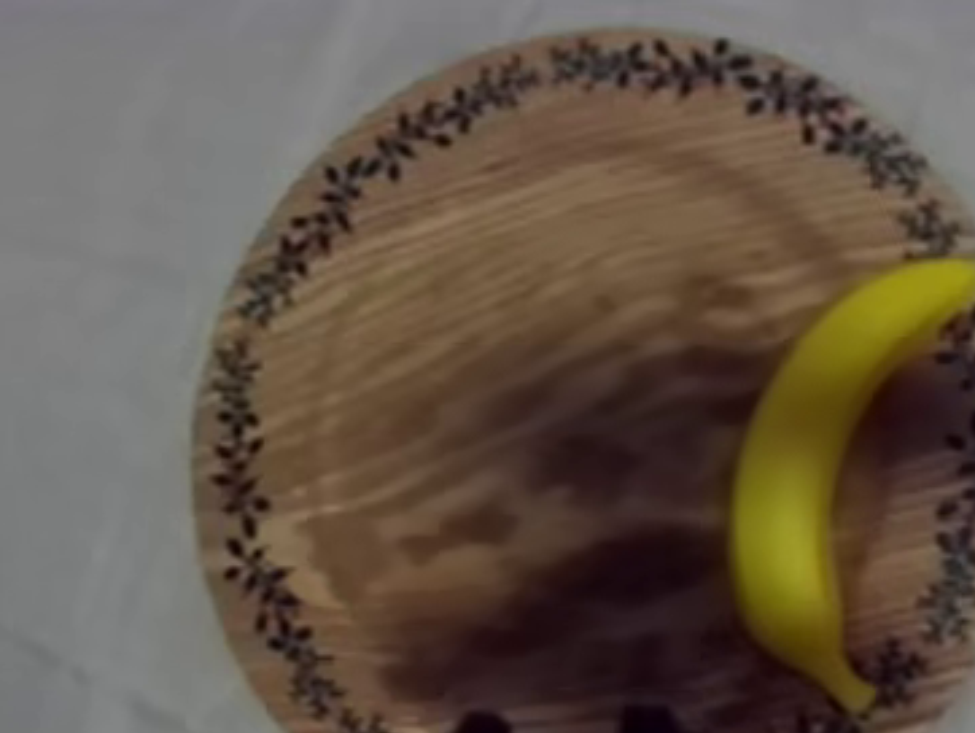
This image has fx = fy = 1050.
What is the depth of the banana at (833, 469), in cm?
32.7
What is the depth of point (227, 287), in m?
0.395
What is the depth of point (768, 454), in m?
0.315
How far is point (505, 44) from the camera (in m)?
0.372
